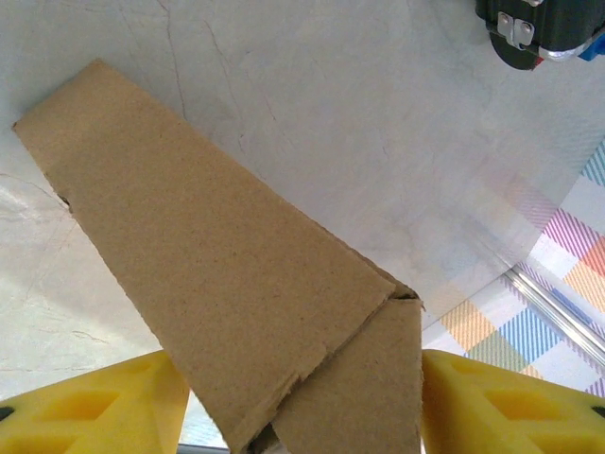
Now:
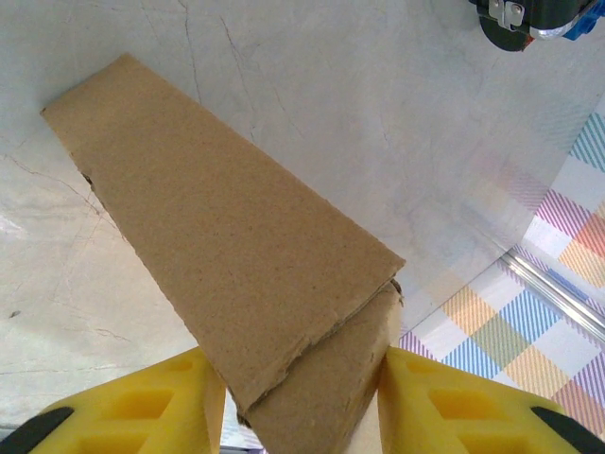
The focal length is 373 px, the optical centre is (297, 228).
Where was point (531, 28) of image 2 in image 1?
[541, 49]
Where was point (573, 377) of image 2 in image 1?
hidden
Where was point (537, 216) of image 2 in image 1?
[544, 234]
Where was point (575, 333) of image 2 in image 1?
[575, 356]
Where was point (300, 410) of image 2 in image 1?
moved
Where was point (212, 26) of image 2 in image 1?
[196, 31]
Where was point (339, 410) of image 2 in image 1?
moved
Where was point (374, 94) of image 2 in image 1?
[373, 106]
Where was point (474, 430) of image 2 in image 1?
on the gripper
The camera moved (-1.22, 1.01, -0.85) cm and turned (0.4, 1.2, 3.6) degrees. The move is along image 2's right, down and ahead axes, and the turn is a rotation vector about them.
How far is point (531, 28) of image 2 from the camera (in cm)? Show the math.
In image 1: (541, 49)
Lens distortion: small
Without the rotation = (541, 49) rotated by (-0.4, -1.2, -3.6) degrees = (518, 40)
Shift in x = 518 − 531 = -13 px
Pixels from centre = 518 − 297 = 221 px
Depth = (focal length × move right − pixels from centre × move ahead) / shift = (373 × (-1.22) − 221 × (-0.85)) / (-13) = (-455.06 − (-187.85)) / (-13) = -267.21 / (-13) = 20.6 cm
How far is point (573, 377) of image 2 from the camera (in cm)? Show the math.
In image 1: hidden, so can't triangulate
Estimated depth ≈ 73.3 cm
